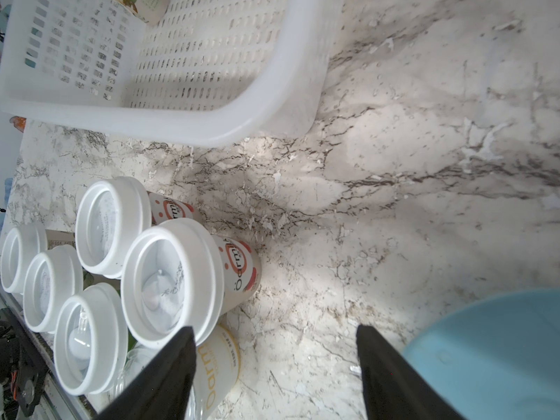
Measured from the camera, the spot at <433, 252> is 0.141m away.
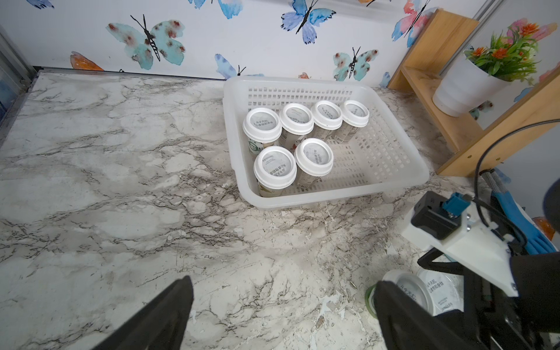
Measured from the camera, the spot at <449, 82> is 0.517m away.
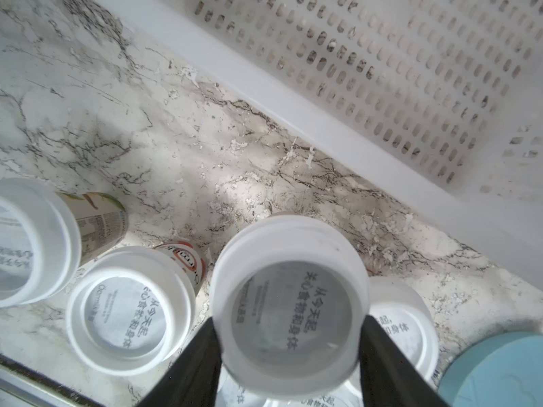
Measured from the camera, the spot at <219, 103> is 0.197m away.
